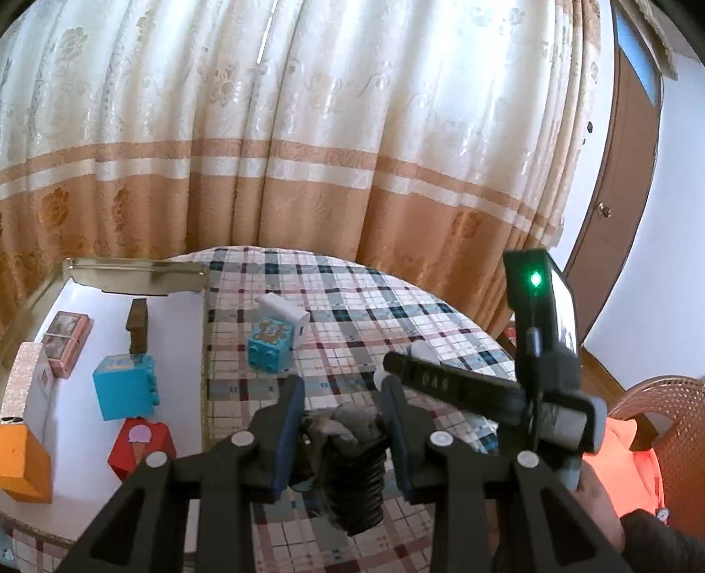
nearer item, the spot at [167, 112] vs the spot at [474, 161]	spot at [167, 112]
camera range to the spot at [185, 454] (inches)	5.9
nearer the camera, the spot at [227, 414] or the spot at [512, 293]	spot at [512, 293]
